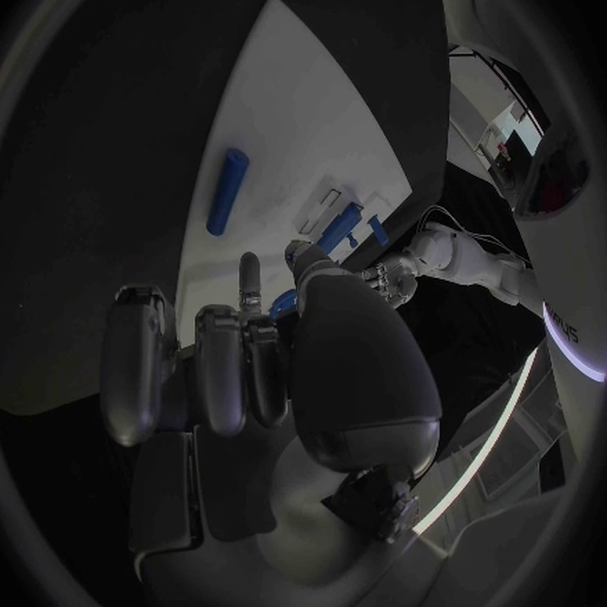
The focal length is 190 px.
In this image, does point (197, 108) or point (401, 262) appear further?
point (401, 262)

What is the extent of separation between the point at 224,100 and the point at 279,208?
9.7 centimetres

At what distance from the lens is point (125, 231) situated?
3.38 inches

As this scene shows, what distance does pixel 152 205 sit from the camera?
0.289ft

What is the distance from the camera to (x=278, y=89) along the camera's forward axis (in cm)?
7.6

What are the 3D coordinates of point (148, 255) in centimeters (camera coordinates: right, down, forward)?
(-12.2, -3.0, 11.4)

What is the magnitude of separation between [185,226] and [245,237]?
0.193 feet

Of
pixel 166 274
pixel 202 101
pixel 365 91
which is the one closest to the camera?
pixel 202 101

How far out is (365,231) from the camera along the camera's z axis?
0.348 m

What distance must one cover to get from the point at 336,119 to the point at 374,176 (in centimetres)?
11.3

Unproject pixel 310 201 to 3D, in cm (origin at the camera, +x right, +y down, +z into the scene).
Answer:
(0.8, -8.1, 17.5)

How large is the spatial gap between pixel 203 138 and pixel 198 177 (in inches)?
0.83

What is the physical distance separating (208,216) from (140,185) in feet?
0.165

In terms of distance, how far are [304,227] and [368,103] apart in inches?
4.59

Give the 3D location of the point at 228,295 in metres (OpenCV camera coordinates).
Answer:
(-0.100, -0.008, 0.237)

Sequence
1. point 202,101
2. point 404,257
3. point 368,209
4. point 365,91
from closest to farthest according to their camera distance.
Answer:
point 202,101
point 365,91
point 368,209
point 404,257

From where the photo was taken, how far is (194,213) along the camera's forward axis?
0.110m

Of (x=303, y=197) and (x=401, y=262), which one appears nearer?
(x=303, y=197)

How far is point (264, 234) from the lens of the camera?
0.180 meters

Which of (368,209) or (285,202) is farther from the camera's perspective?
(368,209)

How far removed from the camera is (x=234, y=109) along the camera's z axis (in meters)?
0.073

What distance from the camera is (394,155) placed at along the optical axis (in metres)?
0.192

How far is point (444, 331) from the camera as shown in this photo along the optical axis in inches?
37.48
